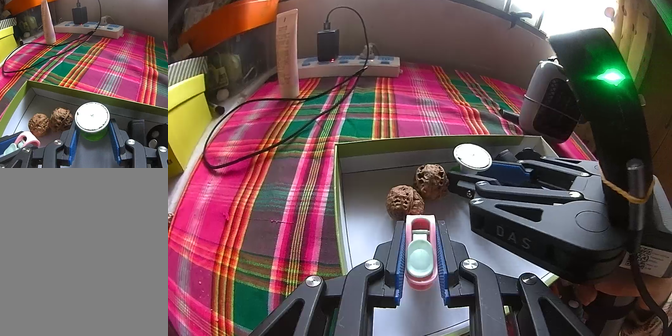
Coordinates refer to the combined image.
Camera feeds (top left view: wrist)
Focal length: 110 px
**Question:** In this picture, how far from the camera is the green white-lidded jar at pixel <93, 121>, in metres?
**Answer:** About 0.096 metres.

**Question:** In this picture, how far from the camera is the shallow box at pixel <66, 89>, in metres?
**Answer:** About 0.131 metres.

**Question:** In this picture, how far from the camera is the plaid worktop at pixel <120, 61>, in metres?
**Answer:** About 0.210 metres.

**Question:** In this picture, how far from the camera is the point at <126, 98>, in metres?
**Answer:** About 0.149 metres.

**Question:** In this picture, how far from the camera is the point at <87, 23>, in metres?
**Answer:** About 0.350 metres.

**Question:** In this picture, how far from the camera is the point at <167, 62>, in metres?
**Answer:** About 0.207 metres.

